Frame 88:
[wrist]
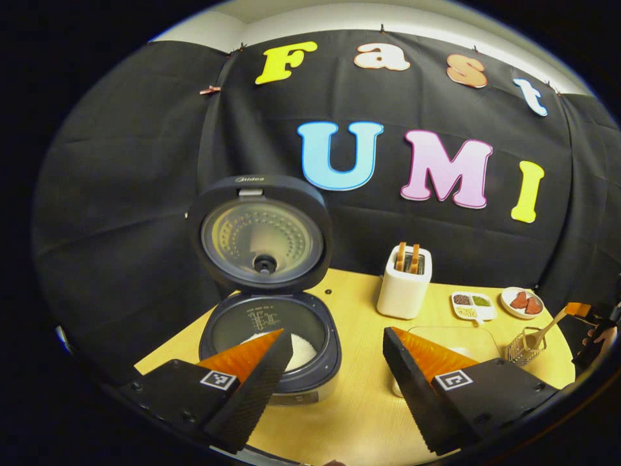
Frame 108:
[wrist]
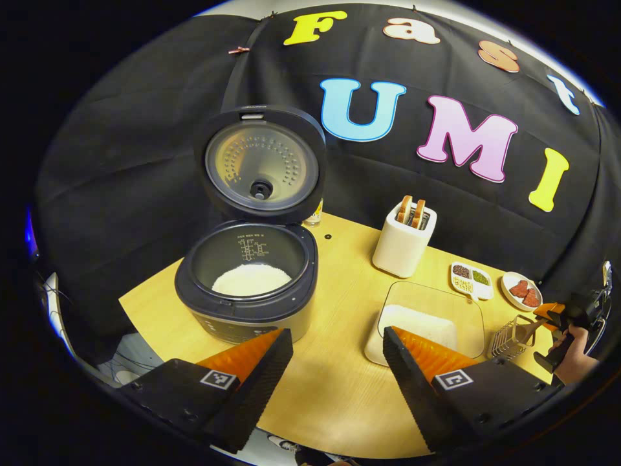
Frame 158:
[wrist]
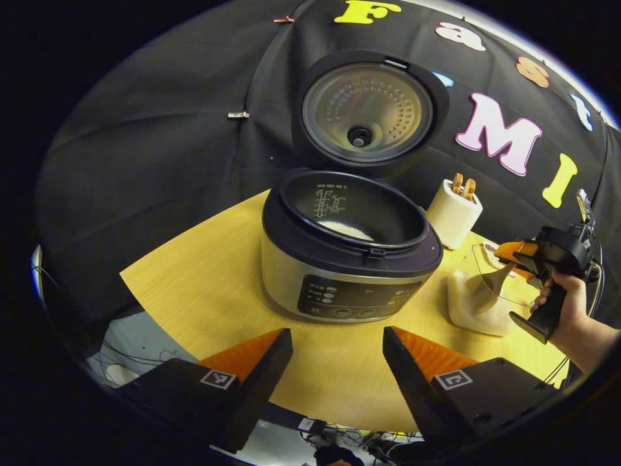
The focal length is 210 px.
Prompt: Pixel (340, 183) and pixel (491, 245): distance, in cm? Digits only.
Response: 65.0

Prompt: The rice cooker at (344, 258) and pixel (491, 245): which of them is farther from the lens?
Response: pixel (491, 245)

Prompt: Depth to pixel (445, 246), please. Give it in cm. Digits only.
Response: 50.6

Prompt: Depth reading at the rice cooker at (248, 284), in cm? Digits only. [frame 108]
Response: 39.8

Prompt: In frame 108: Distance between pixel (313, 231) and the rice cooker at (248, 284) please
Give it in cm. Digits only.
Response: 37.7

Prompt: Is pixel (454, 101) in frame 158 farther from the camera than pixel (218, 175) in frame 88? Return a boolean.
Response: False

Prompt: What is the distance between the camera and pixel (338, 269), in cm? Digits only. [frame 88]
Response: 85.0

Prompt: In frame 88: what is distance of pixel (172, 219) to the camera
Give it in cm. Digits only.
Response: 78.6

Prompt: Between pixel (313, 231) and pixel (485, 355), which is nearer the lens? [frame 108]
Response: pixel (485, 355)

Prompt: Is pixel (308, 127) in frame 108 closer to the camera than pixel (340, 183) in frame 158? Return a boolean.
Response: True

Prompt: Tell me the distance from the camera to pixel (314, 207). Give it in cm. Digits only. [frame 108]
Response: 39.0

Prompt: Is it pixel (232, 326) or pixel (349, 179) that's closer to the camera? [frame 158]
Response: pixel (232, 326)

